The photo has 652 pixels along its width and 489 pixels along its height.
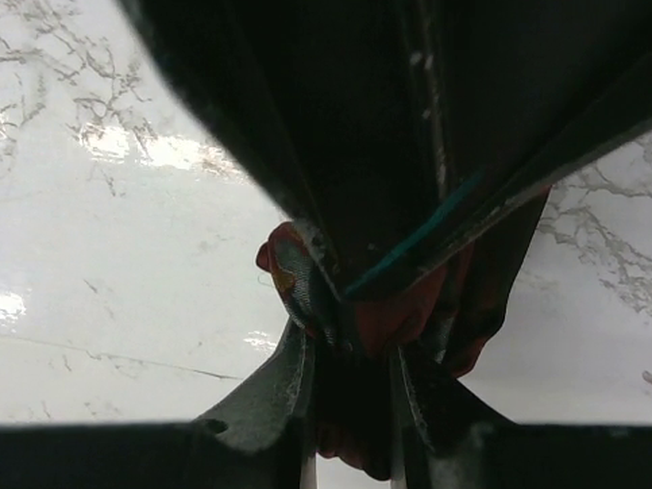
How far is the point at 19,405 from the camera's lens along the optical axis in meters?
0.21

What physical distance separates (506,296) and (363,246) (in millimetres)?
90

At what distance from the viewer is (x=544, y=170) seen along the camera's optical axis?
2.68 inches

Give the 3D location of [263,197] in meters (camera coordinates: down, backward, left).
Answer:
(-0.014, -0.166, 0.019)

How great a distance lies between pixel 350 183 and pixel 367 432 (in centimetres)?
6.9

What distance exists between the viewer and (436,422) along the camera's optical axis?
7.5cm

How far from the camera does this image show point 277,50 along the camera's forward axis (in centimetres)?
5.5

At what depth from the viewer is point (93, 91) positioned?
162 mm

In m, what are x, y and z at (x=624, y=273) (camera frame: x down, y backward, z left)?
(0.009, -0.155, -0.091)

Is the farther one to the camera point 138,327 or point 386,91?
point 138,327

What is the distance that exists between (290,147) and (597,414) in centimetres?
15.9

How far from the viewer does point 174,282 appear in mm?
181

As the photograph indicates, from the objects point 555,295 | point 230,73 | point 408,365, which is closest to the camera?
point 230,73

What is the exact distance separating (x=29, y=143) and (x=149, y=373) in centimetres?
8.7

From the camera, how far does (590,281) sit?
0.517 feet

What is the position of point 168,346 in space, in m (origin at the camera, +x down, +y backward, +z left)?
(0.036, -0.190, 0.055)

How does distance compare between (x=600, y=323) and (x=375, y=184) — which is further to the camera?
(x=600, y=323)

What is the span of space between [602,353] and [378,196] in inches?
5.03

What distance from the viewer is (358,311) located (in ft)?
0.38

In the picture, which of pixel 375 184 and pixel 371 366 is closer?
pixel 375 184

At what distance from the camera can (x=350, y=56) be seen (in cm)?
5.5

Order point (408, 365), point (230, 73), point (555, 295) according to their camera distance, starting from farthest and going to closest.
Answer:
point (555, 295), point (408, 365), point (230, 73)
